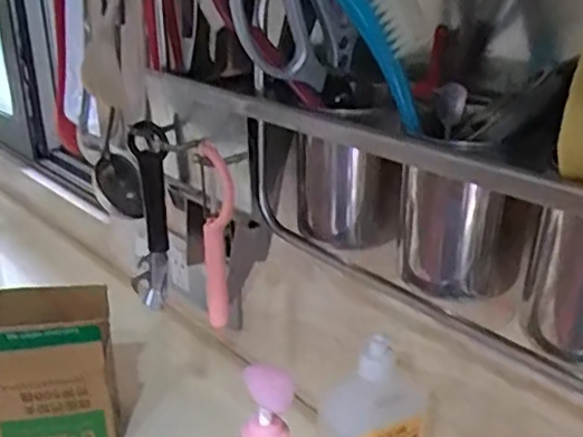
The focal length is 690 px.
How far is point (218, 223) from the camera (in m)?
0.55
